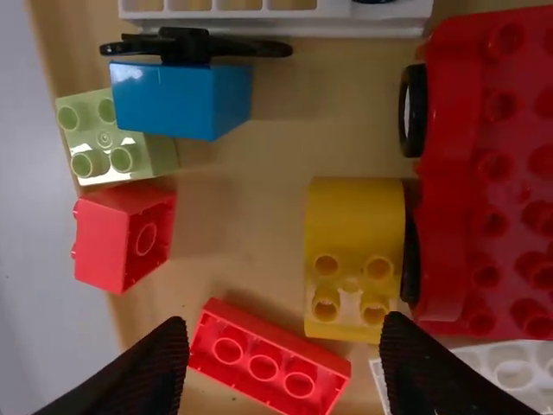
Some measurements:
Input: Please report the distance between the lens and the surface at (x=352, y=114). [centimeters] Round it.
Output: ~12 centimeters.
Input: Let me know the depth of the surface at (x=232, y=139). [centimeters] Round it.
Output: ~13 centimeters.
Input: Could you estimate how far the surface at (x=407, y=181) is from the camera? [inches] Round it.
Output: ~5 inches.
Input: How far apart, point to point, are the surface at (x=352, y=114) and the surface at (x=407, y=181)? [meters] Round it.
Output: ~0.03 meters.
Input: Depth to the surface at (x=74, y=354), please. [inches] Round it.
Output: ~7 inches.
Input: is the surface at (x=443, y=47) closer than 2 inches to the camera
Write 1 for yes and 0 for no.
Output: 0
